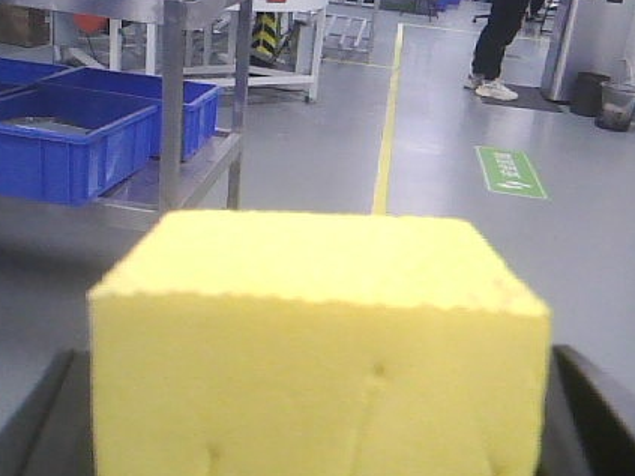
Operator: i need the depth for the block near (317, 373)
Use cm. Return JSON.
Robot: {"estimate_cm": 7.5}
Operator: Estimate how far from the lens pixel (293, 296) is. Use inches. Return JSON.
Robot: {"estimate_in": 2.9}
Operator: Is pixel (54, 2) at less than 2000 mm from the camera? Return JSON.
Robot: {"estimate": true}
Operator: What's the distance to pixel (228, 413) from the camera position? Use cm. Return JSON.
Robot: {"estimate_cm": 7.6}
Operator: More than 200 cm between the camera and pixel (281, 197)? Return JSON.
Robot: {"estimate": true}
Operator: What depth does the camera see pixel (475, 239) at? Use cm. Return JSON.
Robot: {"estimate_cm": 9.5}
